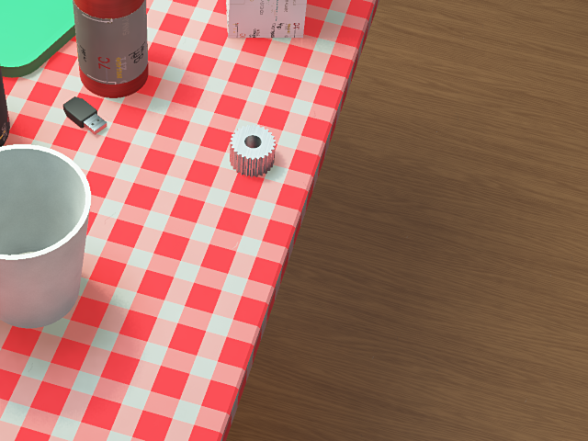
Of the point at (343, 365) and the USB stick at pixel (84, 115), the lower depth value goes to the USB stick at pixel (84, 115).
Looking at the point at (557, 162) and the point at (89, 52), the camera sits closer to the point at (89, 52).
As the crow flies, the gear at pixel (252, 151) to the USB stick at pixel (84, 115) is 125 millimetres.
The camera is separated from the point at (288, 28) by 974 millimetres.
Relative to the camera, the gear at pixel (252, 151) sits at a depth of 888 millimetres.
